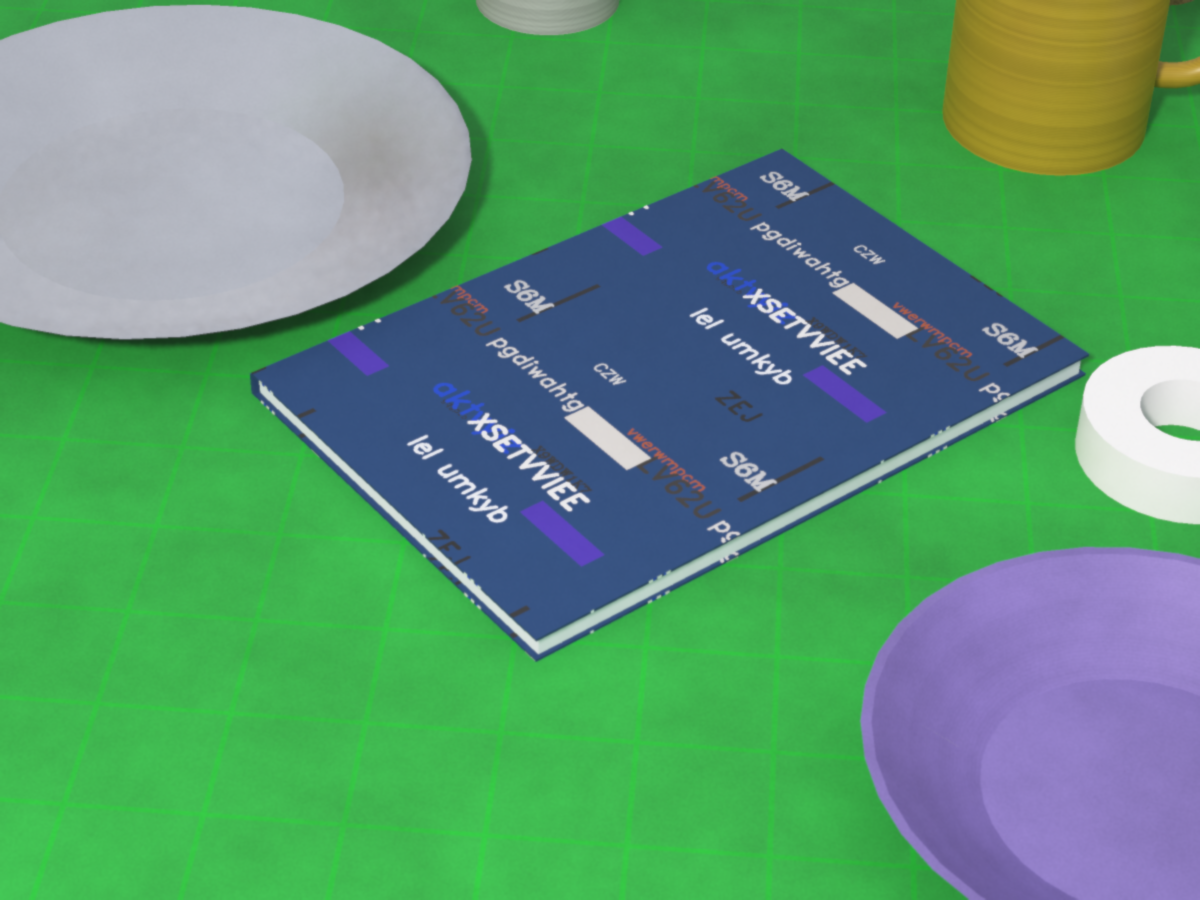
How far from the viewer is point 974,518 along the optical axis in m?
0.781

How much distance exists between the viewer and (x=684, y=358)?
0.827 metres

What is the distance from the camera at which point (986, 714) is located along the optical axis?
70.6 centimetres

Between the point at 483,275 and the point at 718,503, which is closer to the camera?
the point at 718,503

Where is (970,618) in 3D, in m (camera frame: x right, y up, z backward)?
(0.108, -0.049, -0.718)

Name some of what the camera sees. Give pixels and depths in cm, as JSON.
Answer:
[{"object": "book", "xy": [661, 394], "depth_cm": 81.2}]

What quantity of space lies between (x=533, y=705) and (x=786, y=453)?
0.430 feet

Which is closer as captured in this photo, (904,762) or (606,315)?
(904,762)

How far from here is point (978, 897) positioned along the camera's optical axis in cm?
63.0

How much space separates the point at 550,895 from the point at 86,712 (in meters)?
0.149

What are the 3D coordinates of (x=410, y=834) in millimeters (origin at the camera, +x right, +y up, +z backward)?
(-52, -105, -675)

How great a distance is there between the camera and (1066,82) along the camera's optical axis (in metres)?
0.909

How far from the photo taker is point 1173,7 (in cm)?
103.6

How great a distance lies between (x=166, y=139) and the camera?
93.5cm

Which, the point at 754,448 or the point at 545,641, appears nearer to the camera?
the point at 545,641

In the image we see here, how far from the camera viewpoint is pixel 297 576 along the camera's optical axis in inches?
29.71

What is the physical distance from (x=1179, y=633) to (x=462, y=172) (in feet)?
1.027

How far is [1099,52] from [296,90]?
0.303m
